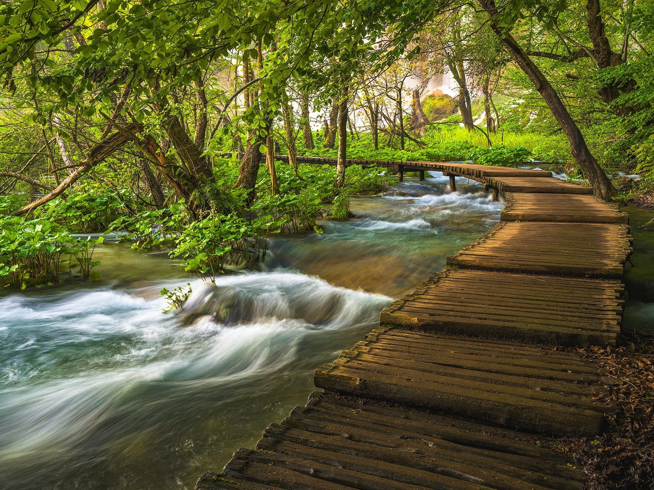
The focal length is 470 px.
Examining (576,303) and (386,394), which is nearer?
(386,394)

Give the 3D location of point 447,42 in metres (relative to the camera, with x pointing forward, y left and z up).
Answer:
(8.37, -2.16, 3.61)

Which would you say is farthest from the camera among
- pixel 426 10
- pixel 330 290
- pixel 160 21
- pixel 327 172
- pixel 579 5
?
pixel 327 172

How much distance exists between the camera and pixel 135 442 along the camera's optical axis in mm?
3704

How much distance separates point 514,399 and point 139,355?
4294 millimetres

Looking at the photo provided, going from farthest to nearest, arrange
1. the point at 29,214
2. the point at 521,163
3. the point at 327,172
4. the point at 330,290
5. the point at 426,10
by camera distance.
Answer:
the point at 521,163, the point at 327,172, the point at 29,214, the point at 330,290, the point at 426,10

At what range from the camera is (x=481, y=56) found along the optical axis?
9.44 meters

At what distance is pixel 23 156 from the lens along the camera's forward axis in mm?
10391

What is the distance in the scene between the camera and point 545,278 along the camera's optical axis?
13.8ft

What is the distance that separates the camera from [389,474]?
6.37ft

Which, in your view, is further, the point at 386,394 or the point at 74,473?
the point at 74,473

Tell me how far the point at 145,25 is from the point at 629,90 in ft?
38.6

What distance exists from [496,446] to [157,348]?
4.33 meters

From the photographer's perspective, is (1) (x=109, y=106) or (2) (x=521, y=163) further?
(2) (x=521, y=163)

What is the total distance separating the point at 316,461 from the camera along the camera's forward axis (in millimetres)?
2030

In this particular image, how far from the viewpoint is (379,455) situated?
6.74 feet

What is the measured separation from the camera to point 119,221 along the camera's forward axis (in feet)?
32.1

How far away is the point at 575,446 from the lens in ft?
6.90

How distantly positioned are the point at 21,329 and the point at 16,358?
2.48ft

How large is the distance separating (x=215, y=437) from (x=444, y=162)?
49.0 feet

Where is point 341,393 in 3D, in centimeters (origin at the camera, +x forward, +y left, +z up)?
(262, -8, -82)

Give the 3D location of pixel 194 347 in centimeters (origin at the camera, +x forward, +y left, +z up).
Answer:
(554, 153, -119)

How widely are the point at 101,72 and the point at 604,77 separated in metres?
8.72
